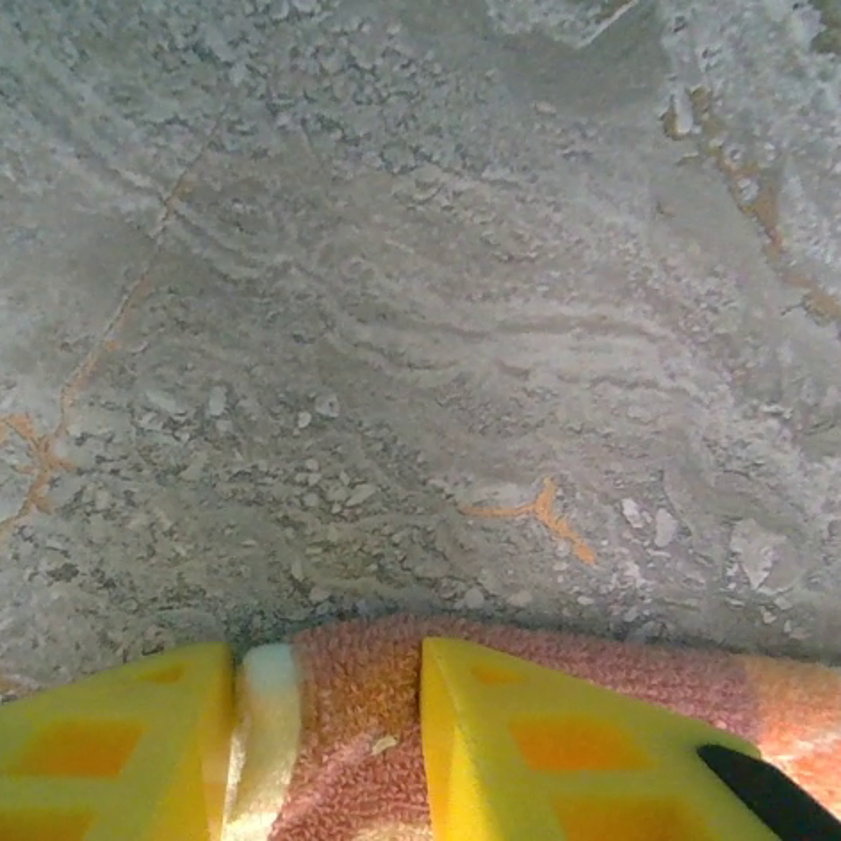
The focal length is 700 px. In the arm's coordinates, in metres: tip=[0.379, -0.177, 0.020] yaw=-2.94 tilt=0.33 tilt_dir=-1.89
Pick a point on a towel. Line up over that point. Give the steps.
Towel: pixel (326, 743)
Going straight down, the gripper lands at: (326, 677)
Offset right in the picture: about -0.001 m
Offset up in the picture: about -0.008 m
Picture right, in the arm's axes = (cos(yaw), sin(yaw)) = (cos(-2.94), sin(-2.94)) = (-0.980, -0.200)
Picture up, in the arm's axes = (-sin(yaw), cos(yaw)) = (0.200, -0.980)
Move = offset right * picture right + offset up * picture up = -0.001 * (-0.980, -0.200) + (-0.008) * (0.200, -0.980) = (-0.001, 0.008) m
Target = tip + move = (0.379, -0.177) + (-0.001, 0.008) = (0.378, -0.169) m
Distance to move = sqrt((-0.001)^2 + 0.008^2) = 0.008 m
Lined up before the move (within 0.02 m)? 0.008 < 0.02, so yes
